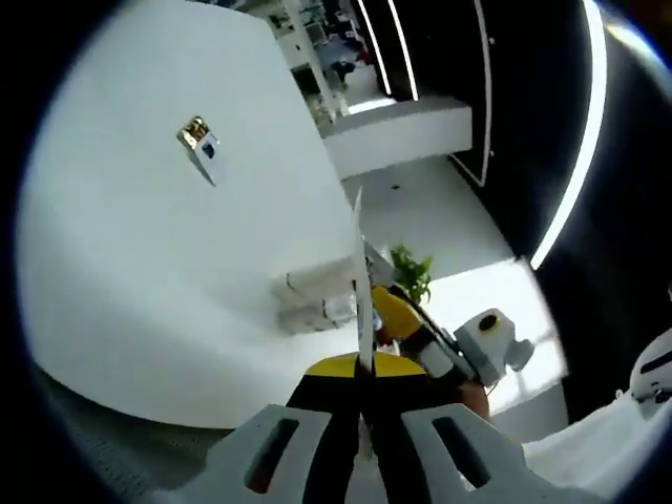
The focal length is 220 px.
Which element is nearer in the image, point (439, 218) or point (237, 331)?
point (237, 331)

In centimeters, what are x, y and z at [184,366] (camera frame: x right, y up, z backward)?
(-15.3, -9.6, -13.3)

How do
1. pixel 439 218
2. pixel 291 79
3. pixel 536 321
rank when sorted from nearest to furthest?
pixel 291 79 → pixel 536 321 → pixel 439 218

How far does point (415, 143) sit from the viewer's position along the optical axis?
2603 millimetres

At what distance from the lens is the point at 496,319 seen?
197 mm

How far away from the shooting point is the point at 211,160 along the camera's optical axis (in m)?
0.23

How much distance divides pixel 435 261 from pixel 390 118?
6.207ft

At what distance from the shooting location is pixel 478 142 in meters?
2.62

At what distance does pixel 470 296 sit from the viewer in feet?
7.57

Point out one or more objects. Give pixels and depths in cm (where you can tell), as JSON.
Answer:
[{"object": "small printed packet", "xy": [200, 142], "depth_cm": 20.2}, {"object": "pouch", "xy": [359, 263]}, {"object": "potted plant", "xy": [415, 275], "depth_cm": 113.0}, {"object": "table", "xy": [126, 273]}]

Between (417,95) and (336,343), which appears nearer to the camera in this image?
(336,343)

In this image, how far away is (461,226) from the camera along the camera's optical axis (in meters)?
2.78

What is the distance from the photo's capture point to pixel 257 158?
14.26 inches

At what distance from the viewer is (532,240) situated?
239.8 centimetres

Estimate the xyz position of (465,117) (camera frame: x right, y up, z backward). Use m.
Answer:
(1.426, 1.866, -2.238)

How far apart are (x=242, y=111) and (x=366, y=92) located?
551.2 cm

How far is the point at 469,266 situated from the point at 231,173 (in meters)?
2.72

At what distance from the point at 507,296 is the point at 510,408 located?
1307mm
